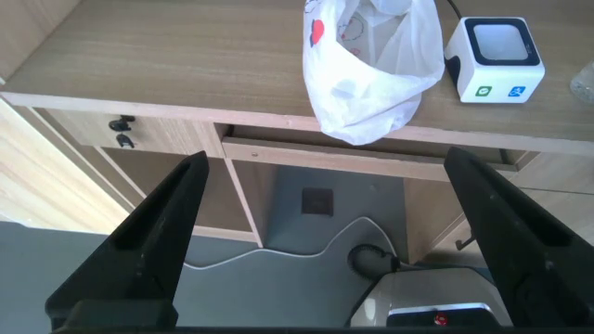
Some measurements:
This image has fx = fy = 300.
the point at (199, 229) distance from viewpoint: 1.003 m.
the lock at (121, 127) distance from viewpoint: 0.499 m.
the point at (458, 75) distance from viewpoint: 0.446 m.
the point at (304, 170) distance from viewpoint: 1.217 m.
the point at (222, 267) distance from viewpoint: 1.036 m.
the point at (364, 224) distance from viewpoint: 1.093 m.
